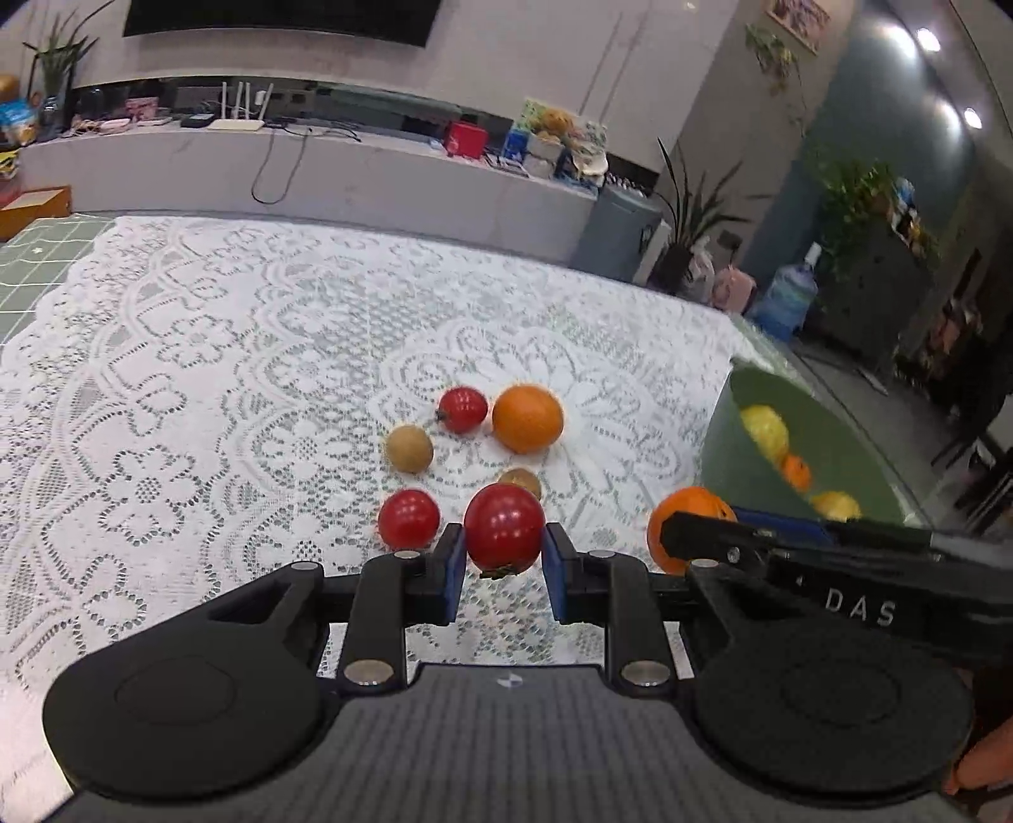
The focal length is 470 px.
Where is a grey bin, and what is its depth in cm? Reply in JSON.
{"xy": [620, 226], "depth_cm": 158.9}
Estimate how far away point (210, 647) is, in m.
0.057
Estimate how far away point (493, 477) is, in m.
0.296
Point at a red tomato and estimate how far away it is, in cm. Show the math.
Position in the image: (504, 518)
Edges: (504, 483), (504, 575)
Apparent size = 575 - 483 = 92 px
Physical size ≈ 3.1 cm
Depth = focal length * physical size / apparent size = 470 * 3.1 / 92 = 15.8 cm
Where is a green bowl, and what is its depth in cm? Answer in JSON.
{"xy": [736, 470], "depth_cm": 29.0}
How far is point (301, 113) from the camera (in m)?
1.394
